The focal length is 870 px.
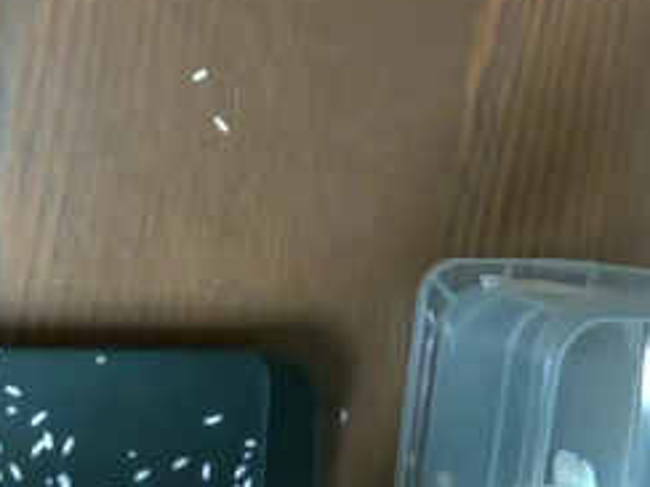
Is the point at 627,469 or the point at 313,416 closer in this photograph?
the point at 313,416

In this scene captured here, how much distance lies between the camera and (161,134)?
0.347 meters

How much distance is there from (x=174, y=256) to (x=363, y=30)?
0.125m

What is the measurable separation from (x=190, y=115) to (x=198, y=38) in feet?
0.102

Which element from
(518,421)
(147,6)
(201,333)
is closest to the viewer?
(518,421)

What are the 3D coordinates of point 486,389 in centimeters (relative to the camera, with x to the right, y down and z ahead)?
(6.3, 5.7, 33.9)

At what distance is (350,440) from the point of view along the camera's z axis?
388mm

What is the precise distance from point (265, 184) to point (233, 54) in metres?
0.055

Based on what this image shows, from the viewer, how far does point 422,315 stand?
0.390 metres

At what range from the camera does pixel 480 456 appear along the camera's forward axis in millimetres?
345

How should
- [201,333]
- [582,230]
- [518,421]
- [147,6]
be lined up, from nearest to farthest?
[518,421]
[147,6]
[201,333]
[582,230]

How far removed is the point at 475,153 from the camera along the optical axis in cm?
39.2

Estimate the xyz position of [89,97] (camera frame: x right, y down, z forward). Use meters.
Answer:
(-0.091, -0.057, 0.336)

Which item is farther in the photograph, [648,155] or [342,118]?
[648,155]

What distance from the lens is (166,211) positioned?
0.351 meters

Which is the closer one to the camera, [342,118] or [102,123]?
[102,123]

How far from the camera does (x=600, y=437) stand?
42.4 cm

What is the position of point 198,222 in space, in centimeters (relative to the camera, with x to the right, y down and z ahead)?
(-5.2, -0.9, 35.5)

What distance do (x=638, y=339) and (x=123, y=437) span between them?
9.73 inches

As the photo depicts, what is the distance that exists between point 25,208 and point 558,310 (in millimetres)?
202

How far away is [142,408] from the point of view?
0.353m

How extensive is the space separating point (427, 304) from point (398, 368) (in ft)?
0.104

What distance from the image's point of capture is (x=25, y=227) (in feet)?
1.096
